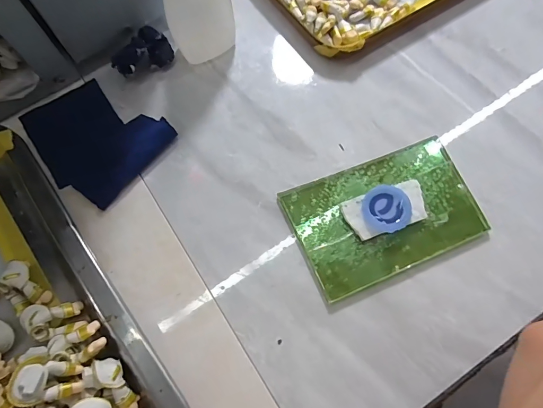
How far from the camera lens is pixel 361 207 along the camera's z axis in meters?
0.21

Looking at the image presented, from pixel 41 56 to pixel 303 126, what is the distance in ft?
0.57

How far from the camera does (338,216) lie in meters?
0.21

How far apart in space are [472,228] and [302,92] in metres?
0.13

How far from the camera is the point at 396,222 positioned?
20.4cm

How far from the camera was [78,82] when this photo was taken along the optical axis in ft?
0.83

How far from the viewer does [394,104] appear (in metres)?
0.24

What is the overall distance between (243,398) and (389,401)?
0.243ft

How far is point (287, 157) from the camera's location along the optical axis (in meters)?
0.23

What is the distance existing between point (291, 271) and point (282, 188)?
0.05m

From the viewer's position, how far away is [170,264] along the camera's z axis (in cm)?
20.8

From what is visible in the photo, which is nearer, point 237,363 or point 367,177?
point 237,363

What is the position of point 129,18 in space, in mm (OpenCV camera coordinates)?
(-98, -127, 240)

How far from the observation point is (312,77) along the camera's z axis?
25.0 centimetres

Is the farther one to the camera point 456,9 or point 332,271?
point 456,9

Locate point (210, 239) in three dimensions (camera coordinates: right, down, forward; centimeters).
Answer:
(-3.6, 2.1, 21.1)

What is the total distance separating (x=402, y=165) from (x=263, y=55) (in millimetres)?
125

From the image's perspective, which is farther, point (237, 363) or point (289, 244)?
point (289, 244)

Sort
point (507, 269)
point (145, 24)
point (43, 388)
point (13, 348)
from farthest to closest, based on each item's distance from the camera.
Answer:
point (145, 24)
point (507, 269)
point (13, 348)
point (43, 388)

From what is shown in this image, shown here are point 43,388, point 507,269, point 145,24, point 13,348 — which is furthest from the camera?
point 145,24

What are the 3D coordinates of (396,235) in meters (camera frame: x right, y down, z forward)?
(0.071, 0.018, 0.207)

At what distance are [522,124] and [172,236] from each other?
23.0 centimetres

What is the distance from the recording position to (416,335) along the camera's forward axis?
19.4 centimetres
